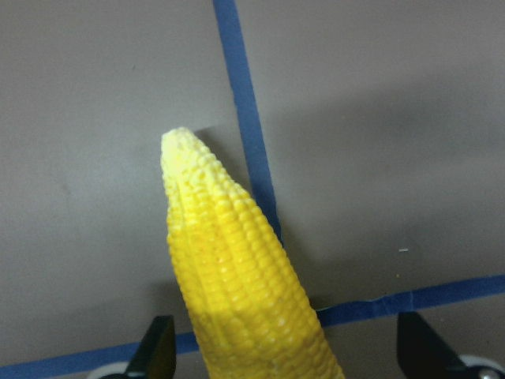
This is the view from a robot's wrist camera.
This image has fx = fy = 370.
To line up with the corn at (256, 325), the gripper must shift left.
